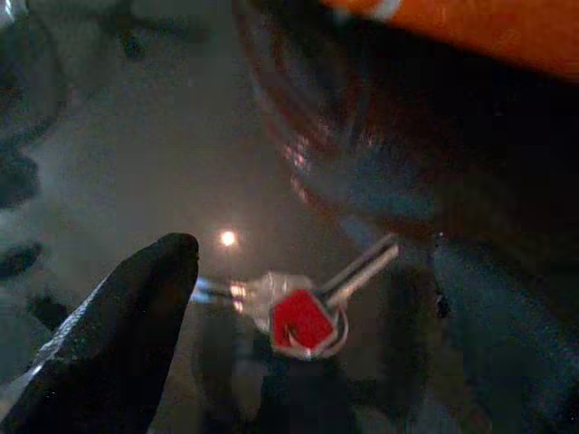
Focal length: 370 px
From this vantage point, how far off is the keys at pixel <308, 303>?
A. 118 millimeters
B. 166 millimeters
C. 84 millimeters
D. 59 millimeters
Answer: A
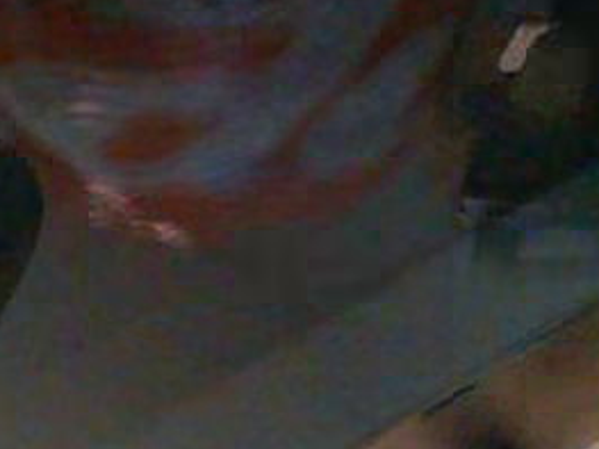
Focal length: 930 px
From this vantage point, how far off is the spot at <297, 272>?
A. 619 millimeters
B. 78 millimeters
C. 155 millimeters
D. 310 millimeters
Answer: D
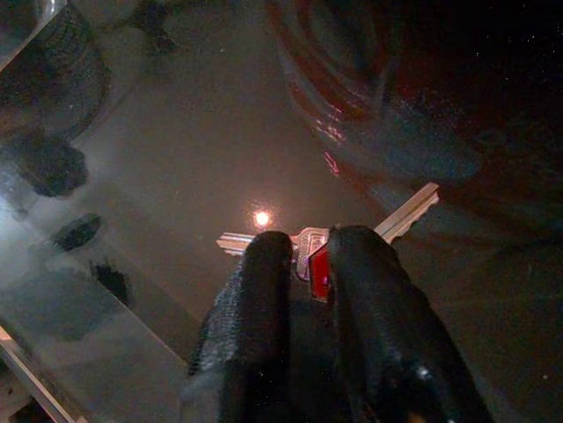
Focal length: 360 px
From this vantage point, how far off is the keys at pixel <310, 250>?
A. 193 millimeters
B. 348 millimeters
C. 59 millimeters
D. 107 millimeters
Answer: D
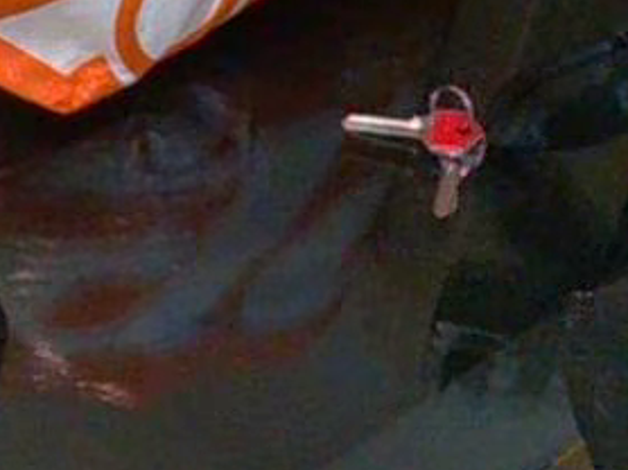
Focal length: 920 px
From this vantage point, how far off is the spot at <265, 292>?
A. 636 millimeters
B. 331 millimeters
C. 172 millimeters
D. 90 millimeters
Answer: B
